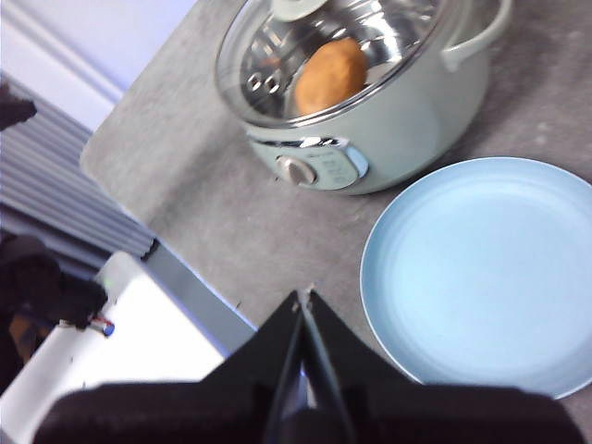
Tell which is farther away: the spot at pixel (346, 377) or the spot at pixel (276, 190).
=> That's the spot at pixel (276, 190).
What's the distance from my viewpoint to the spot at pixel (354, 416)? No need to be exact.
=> Estimated at 7 cm.
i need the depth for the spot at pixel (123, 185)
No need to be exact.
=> It's 68 cm away.
